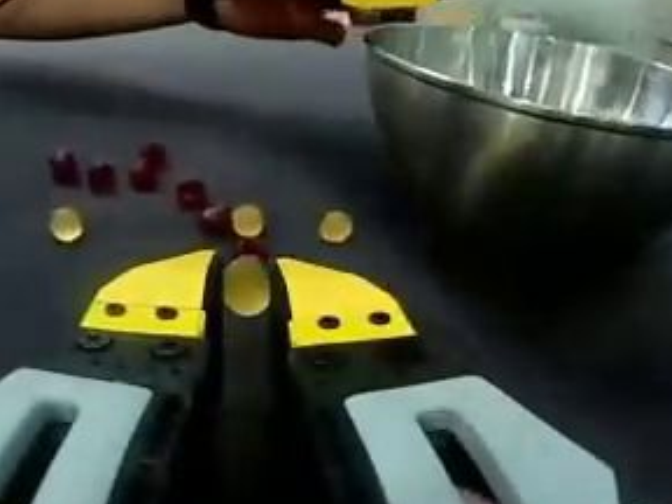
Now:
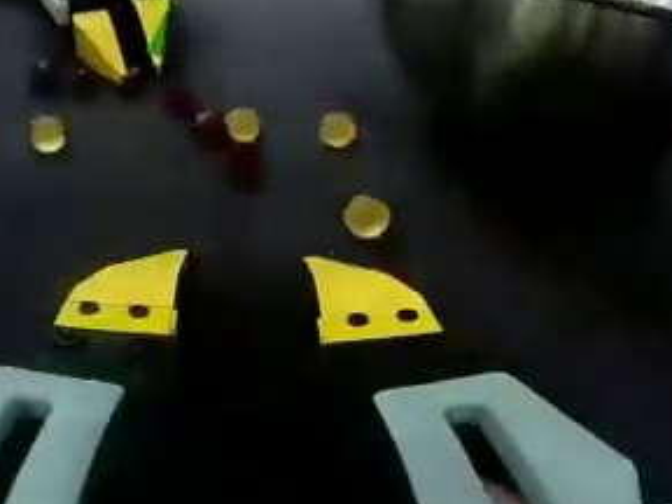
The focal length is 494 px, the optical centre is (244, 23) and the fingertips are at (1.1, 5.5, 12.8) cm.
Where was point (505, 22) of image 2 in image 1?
[490, 142]
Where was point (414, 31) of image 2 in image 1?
[407, 142]
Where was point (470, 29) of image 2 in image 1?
[457, 143]
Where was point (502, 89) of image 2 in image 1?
[488, 198]
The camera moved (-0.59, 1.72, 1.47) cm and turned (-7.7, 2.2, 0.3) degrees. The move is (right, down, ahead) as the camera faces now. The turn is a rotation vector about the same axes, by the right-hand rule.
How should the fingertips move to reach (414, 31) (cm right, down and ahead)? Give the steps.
Same point in image 1: (407, 142)
Lens distortion: too large to triangulate
Estimated depth ≈ 17.7 cm
Right of the camera ≈ 6.3 cm
Down from the camera ≈ 0.3 cm
From the fingertips = (right, down, depth) - fingertips = (6.3, 0.3, 17.7) - (1.1, 5.5, 12.8) = (5.2, -5.2, 4.9) cm
Between the fingers? no
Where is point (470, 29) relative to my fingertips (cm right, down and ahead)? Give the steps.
Same point in image 1: (457, 143)
Lens distortion: too large to triangulate
Estimated depth ≈ 15.1 cm
Right of the camera ≈ 7.4 cm
Down from the camera ≈ 0.2 cm
From the fingertips = (right, down, depth) - fingertips = (7.4, 0.2, 15.1) - (1.1, 5.5, 12.8) = (6.3, -5.3, 2.3) cm
Between the fingers? no
